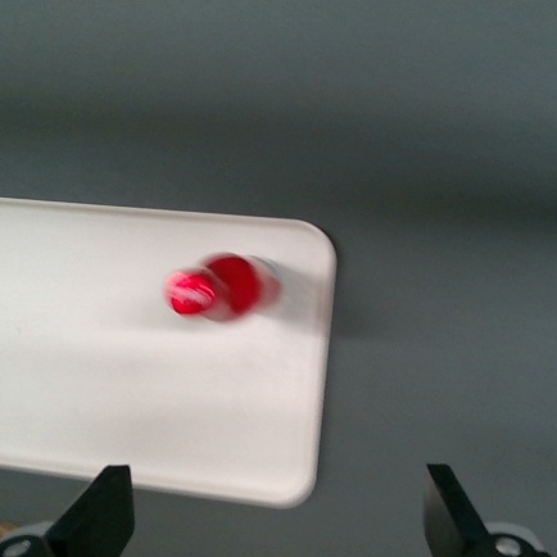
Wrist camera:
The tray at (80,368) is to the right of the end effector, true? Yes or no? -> No
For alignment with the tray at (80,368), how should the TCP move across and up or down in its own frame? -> Left by 214 millimeters, down by 53 millimeters
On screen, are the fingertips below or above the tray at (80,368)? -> Below
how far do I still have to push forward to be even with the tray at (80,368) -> Approximately 329 millimeters
